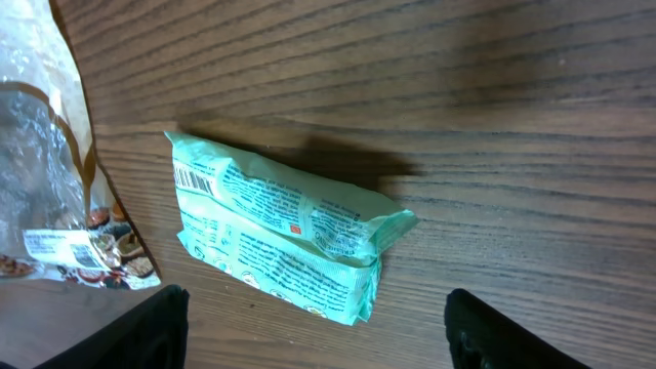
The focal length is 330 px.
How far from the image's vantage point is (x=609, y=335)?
142 mm

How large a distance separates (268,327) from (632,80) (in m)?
0.232

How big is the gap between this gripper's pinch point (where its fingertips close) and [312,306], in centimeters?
6.9

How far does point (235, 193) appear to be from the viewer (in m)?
0.155

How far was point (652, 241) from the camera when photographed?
0.119 m

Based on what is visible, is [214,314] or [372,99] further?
[214,314]

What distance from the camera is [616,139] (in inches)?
4.28

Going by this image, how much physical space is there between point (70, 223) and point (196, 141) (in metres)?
0.130

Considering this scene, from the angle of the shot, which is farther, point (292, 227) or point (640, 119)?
point (292, 227)

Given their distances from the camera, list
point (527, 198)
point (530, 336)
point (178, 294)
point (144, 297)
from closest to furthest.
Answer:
point (530, 336)
point (178, 294)
point (527, 198)
point (144, 297)

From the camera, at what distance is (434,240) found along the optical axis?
5.99 inches

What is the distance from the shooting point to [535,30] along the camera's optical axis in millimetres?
103

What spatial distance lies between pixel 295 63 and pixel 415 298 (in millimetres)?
130

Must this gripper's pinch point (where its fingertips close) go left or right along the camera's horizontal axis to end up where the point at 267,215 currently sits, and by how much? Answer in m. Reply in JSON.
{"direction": "left", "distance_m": 0.026}

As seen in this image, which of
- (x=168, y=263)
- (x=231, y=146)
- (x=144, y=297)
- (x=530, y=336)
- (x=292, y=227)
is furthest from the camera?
(x=144, y=297)

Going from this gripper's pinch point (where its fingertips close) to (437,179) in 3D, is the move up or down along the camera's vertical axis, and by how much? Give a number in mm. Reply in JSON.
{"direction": "up", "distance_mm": 36}

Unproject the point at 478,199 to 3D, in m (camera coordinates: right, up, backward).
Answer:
(0.063, -0.007, -0.135)

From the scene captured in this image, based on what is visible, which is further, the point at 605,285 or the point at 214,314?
the point at 214,314

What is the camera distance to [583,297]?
139mm

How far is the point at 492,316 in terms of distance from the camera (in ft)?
0.244

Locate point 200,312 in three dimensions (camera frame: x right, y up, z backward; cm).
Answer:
(-9.8, -10.2, -26.0)

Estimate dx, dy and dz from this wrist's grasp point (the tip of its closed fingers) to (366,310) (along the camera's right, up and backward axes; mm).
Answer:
(19, -24, -58)

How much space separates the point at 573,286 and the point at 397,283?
75 millimetres

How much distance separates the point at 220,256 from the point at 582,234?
164 mm

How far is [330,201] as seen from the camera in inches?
5.29

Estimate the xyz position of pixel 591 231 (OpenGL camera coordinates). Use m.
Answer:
(0.101, -0.018, -0.125)

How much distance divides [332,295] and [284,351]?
12.2 centimetres
